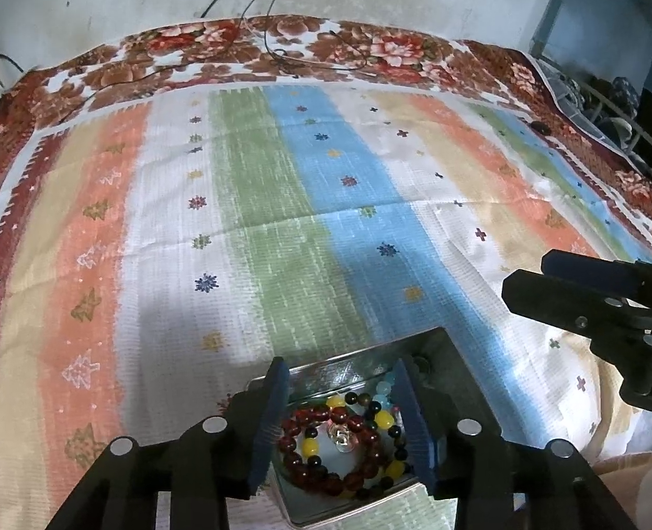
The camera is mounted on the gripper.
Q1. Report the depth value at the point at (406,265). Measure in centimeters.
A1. ~33.2 cm

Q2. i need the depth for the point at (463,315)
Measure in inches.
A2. ~11.6 in

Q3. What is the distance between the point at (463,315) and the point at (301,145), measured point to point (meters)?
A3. ~0.323 m

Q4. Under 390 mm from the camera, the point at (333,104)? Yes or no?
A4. no

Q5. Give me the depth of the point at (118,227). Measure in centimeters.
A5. ~31.2 cm

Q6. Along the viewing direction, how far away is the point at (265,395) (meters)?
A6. ~0.093 m

